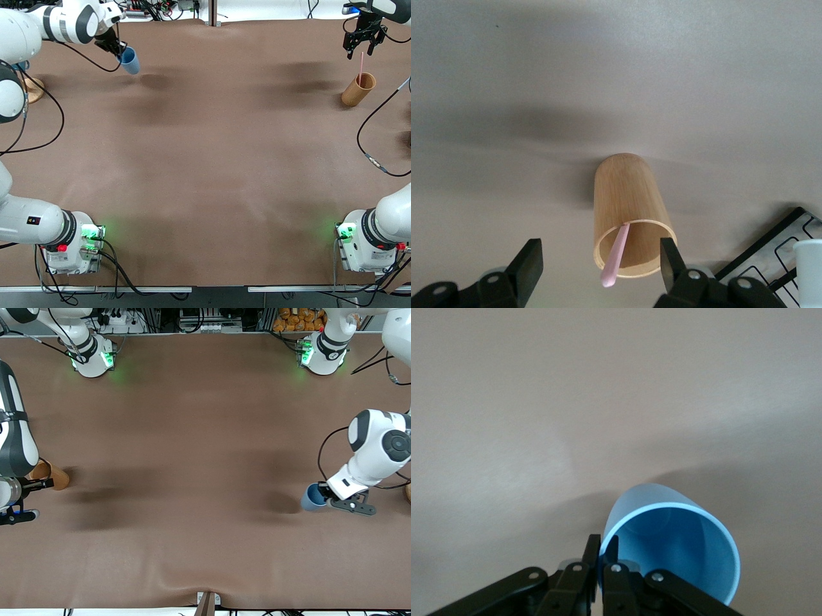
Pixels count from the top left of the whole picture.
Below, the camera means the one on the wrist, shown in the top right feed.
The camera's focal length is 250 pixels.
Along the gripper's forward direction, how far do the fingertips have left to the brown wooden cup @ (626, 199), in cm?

8.2 cm

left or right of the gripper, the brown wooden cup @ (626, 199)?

right

